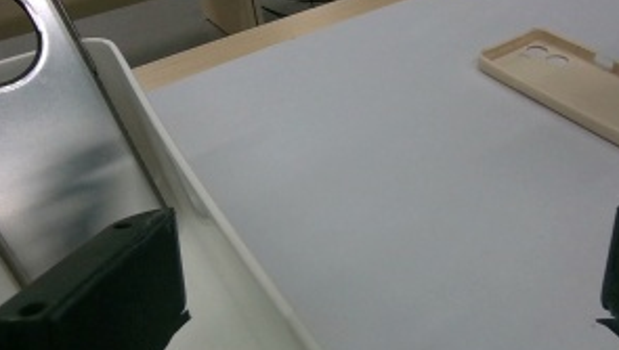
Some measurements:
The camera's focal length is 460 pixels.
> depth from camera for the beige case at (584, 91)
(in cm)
approx. 33.6 centimeters
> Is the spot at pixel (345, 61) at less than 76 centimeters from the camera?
yep
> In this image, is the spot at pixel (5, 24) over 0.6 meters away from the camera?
yep
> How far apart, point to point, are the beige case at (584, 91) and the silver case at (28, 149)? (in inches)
approx. 14.6 inches
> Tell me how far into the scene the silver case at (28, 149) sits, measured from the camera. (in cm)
approx. 24.4 centimeters
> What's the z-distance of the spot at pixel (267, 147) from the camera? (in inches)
approx. 12.9 inches
